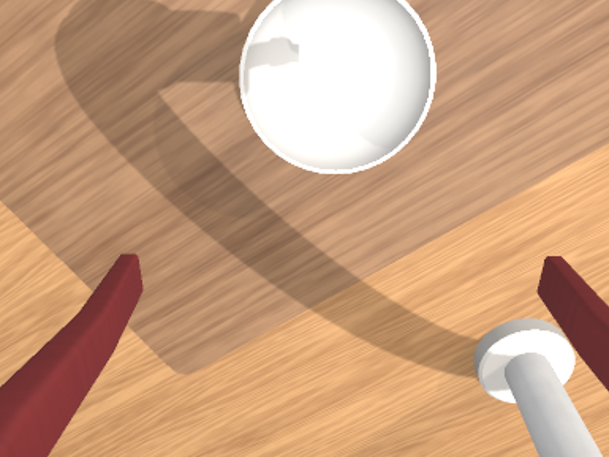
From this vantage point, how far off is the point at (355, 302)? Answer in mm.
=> I'd estimate 512 mm.
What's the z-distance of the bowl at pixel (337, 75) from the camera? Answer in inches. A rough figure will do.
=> The depth is 16 in.
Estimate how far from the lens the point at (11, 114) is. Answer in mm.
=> The depth is 433 mm.
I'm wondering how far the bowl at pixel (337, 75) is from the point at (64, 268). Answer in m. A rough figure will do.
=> approx 0.29 m
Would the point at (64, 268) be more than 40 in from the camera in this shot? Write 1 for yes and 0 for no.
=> 0
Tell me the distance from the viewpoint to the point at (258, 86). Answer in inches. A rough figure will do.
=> About 16 in.
